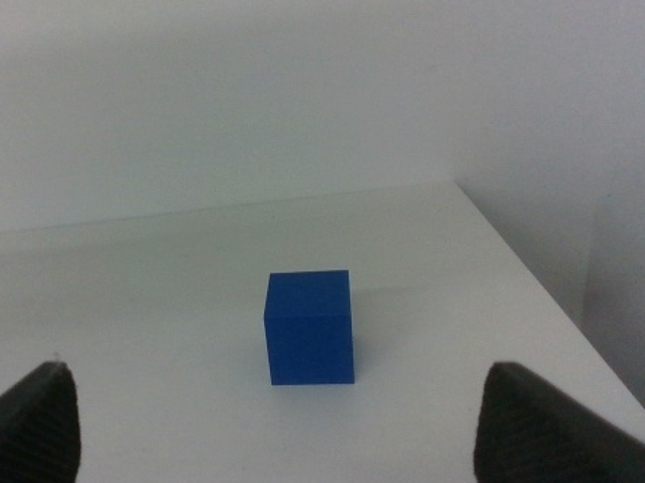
[INFO] side shift to align with the blue cube (centimeters; count right as positive): 3
[INFO] TCP approach distance the blue cube (centimeters): 23
